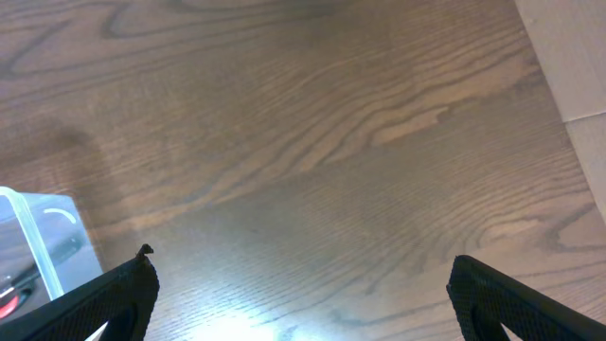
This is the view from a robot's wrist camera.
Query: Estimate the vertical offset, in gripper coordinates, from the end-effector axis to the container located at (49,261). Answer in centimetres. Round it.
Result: down 13
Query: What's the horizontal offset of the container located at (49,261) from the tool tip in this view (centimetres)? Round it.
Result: left 24
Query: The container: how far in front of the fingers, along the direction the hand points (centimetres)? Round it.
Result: 15
